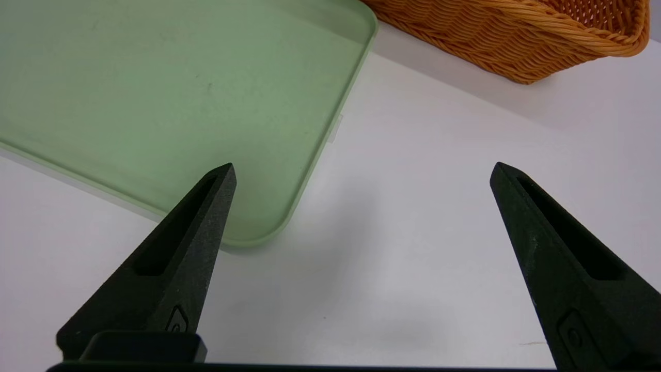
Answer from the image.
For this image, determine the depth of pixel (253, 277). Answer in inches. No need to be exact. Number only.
9
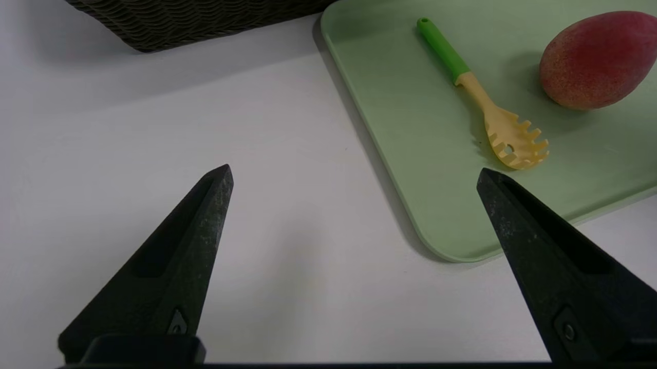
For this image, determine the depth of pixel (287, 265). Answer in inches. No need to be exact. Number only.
9
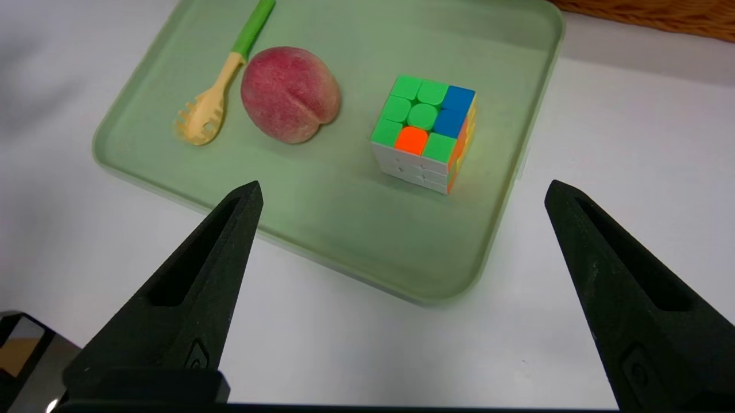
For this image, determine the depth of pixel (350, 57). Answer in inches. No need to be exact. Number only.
13
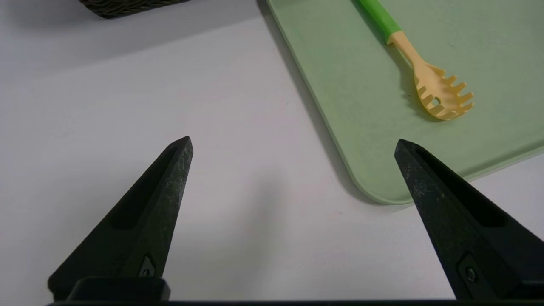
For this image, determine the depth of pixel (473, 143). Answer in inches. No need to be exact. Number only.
9
